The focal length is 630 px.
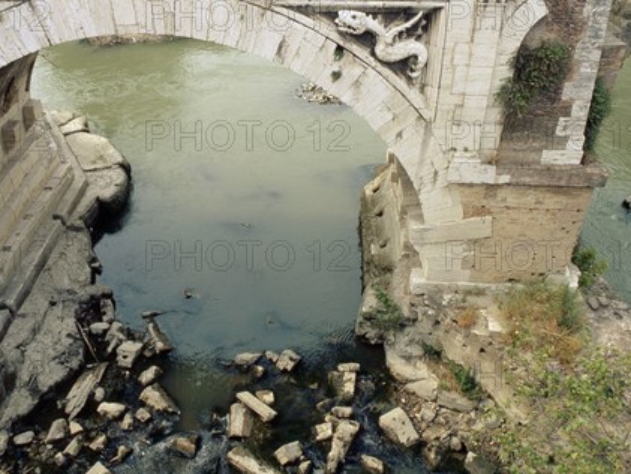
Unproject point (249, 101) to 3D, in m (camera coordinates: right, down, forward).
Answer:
(-2.22, -4.55, 20.89)

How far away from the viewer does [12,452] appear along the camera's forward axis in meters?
9.29

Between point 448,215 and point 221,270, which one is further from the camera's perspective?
point 221,270

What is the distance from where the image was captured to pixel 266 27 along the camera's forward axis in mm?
8118

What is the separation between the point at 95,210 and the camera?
14.3 meters

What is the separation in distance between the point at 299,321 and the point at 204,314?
1.83 m

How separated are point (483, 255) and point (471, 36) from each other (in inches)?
136

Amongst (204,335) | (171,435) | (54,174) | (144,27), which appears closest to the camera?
(144,27)

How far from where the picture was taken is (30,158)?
12985 mm

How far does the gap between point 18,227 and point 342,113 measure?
36.5 feet

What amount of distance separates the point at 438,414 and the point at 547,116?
15.2 ft

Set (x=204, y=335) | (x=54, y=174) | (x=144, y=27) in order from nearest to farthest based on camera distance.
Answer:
1. (x=144, y=27)
2. (x=204, y=335)
3. (x=54, y=174)

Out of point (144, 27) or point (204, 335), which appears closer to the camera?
point (144, 27)

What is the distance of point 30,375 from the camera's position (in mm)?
10169

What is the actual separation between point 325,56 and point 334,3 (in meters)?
0.68

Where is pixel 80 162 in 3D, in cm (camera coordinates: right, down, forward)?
(-592, -187, 1556)

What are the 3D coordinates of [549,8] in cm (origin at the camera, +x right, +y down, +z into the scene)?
(291, -286, 787)

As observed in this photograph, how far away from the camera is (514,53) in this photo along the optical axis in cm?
809

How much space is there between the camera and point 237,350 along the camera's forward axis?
11.3 metres

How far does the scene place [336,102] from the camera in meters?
20.9

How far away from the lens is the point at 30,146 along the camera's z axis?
1315 centimetres

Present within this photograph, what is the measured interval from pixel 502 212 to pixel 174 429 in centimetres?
600

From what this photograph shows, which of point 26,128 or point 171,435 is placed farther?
point 26,128
